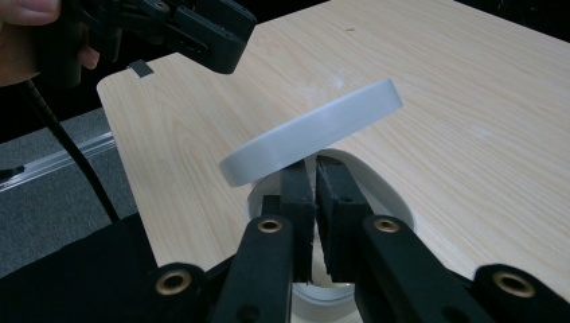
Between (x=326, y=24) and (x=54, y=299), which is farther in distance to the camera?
(x=326, y=24)

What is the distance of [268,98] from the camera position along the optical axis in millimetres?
364

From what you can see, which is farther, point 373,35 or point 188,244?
point 373,35

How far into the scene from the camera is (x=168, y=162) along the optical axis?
306 millimetres

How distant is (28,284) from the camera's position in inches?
9.45

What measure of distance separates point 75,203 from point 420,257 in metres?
1.211

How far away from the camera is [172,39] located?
0.158 meters

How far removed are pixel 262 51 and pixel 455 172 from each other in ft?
1.002

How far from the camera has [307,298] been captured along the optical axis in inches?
4.24

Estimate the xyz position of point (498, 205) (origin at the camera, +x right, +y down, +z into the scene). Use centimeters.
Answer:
(18.8, 3.9, 25.5)

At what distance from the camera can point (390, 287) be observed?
56 millimetres

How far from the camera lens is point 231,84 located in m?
0.388

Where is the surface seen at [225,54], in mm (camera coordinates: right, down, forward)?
(-33, -59, 162)

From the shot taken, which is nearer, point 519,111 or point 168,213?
point 168,213

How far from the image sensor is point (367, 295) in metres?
0.070

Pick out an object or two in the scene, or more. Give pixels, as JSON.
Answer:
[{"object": "slanted lid", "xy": [316, 132]}]

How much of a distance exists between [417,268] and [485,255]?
221 mm

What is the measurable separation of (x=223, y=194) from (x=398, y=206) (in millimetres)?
175
